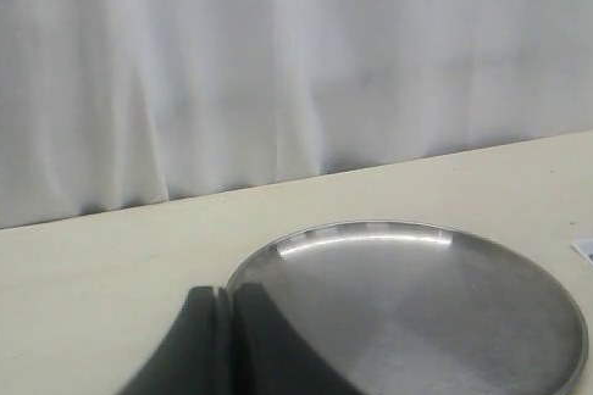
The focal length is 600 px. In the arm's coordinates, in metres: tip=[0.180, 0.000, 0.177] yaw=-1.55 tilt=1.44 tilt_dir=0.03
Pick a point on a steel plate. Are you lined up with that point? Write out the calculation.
Steel plate: at (424, 321)
Where the gripper would land if lowered straight down: below the image
Error right in the image ≈ 0.132 m
Error up in the image ≈ 0.253 m
Image right, in the arm's axes = (cos(yaw), sin(yaw)) = (cos(-1.55), sin(-1.55)) = (0.021, -1.000)
Image up, in the arm's axes = (-sin(yaw), cos(yaw)) = (1.000, 0.021)
Move = error right · image right + error up · image up = 0.132 · (0.021, -1.000) + 0.253 · (1.000, 0.021) = (0.256, -0.127) m
Goal = tip + move = (0.180, 0.000) + (0.256, -0.127) = (0.436, -0.127) m
Length of the move = √(0.256² + (-0.127)²) = 0.286 m
Lined up (within 0.02 m)? 0.286 ≥ 0.02, so no
